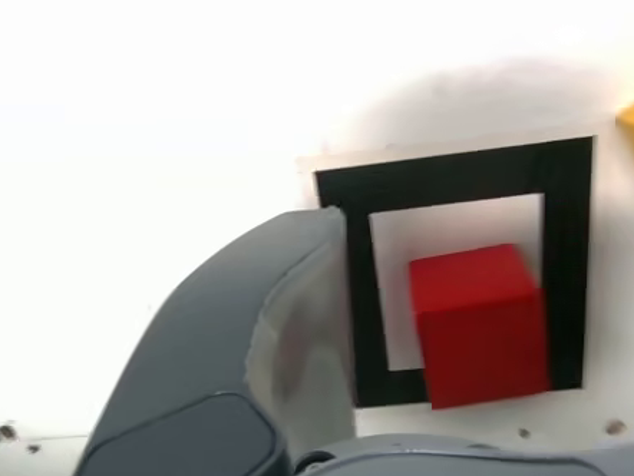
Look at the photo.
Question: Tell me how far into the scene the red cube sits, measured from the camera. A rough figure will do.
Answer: Roughly 7 in.

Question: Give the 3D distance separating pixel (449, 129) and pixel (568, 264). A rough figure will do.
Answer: Roughly 3 in.

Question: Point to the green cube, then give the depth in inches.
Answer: Not visible.

